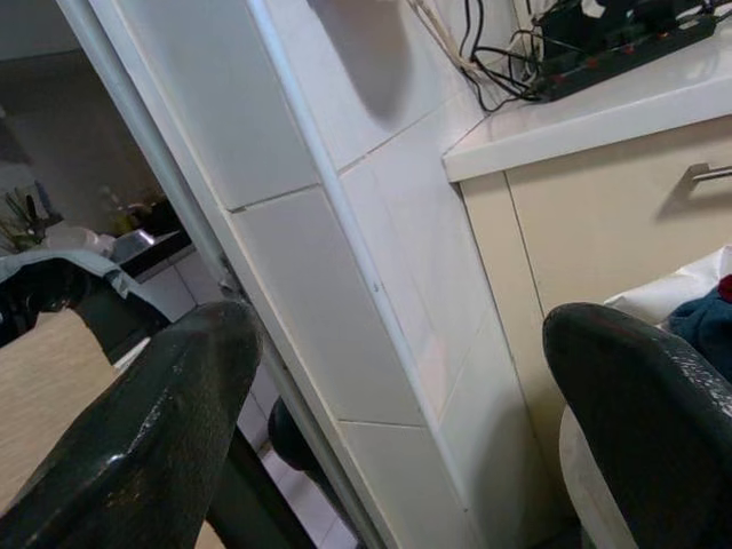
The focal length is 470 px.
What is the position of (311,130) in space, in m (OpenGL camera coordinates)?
(-0.047, 0.120, -0.385)

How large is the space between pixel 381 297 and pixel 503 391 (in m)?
0.320

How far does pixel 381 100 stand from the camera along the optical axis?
1.554 ft

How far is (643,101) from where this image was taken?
1.477ft

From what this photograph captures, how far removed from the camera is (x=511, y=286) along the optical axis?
0.629 meters

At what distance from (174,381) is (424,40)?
0.605 metres

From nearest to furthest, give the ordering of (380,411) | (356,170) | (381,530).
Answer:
(356,170), (380,411), (381,530)

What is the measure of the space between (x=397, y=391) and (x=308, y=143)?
0.269 meters

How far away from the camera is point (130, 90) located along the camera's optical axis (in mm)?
416

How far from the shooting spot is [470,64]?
0.664 meters

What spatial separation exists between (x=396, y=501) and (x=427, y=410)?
0.193 m

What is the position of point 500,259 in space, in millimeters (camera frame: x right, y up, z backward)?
(175, 22, -616)

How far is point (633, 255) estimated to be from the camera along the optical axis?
53.3cm

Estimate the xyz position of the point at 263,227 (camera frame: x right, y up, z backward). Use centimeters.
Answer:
(-10.2, 4.7, -45.5)

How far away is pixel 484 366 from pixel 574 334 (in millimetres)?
554

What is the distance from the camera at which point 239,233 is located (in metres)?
0.473

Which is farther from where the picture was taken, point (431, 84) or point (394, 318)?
point (431, 84)

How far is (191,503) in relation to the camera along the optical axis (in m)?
0.070

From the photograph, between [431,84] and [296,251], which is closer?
[296,251]

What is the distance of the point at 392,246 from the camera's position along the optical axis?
0.465 metres

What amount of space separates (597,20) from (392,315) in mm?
617

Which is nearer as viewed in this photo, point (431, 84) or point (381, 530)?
point (431, 84)

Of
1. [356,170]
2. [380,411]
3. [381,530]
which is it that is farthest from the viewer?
[381,530]
